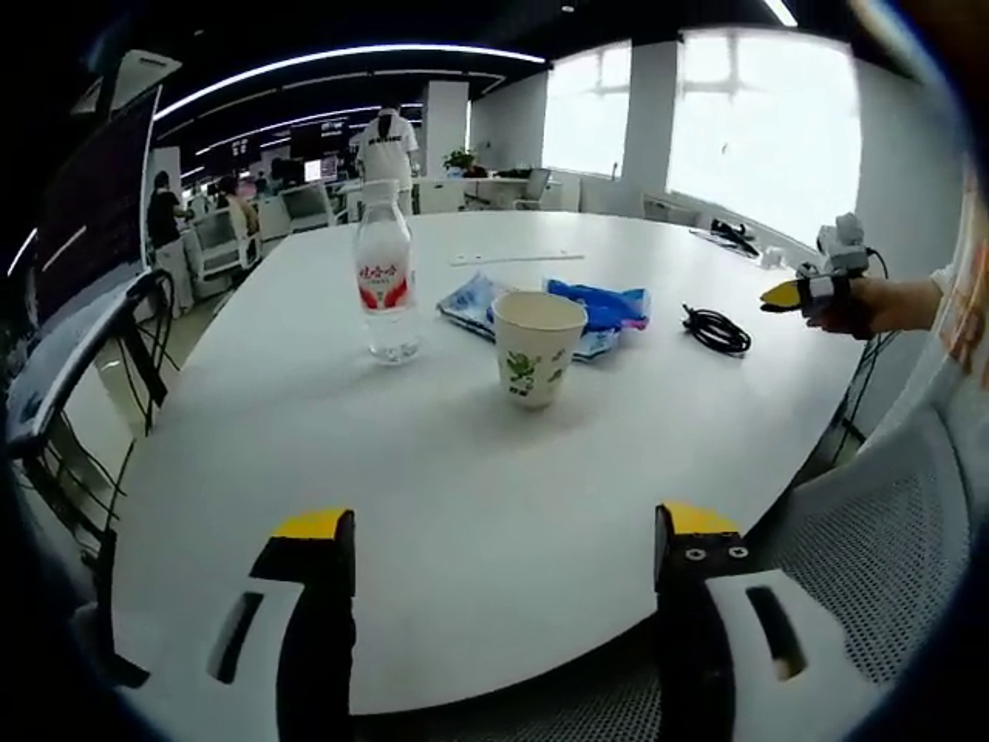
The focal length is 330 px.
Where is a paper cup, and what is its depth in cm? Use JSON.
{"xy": [527, 340], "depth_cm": 23.2}
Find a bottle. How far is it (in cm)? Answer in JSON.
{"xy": [382, 243], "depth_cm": 24.4}
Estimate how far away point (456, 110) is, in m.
4.55
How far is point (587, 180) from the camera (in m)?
1.60
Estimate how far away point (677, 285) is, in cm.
58.4
